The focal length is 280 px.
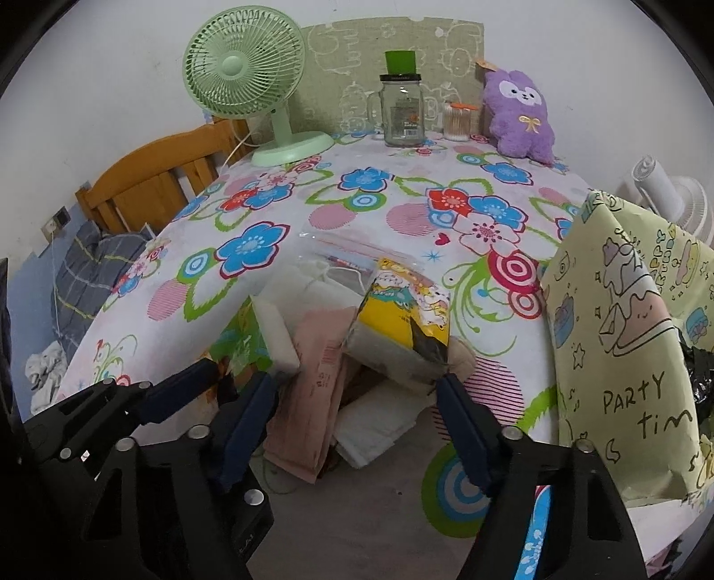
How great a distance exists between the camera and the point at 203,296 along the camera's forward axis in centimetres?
22.9

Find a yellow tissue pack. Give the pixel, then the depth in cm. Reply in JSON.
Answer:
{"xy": [402, 326], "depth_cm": 12.4}

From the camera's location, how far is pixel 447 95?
17.01 inches

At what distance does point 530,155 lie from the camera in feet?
1.220

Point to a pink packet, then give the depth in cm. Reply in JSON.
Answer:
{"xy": [317, 375], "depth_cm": 13.2}

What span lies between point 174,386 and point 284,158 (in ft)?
1.459

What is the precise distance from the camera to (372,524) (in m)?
0.105

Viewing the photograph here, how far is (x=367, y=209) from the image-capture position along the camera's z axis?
0.285 metres

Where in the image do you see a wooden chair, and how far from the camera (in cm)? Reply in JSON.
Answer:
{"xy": [152, 183], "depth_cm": 63.6}

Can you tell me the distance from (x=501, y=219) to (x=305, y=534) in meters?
0.312

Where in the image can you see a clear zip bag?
(339, 254)

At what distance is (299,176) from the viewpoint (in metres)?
0.384

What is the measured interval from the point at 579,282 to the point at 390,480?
0.485 ft

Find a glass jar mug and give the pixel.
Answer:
(402, 112)

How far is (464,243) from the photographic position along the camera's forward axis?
9.08 inches

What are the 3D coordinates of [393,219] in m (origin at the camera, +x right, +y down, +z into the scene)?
(0.039, -0.088, 0.267)

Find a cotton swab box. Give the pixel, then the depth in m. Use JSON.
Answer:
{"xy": [460, 121], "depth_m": 0.409}

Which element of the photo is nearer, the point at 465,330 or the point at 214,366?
the point at 214,366

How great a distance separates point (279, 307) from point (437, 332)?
99mm

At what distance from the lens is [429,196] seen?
0.961ft

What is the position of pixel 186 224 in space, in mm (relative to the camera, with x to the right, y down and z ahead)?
(-251, -122, 342)

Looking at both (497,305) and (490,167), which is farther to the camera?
(490,167)

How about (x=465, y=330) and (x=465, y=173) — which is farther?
(x=465, y=173)
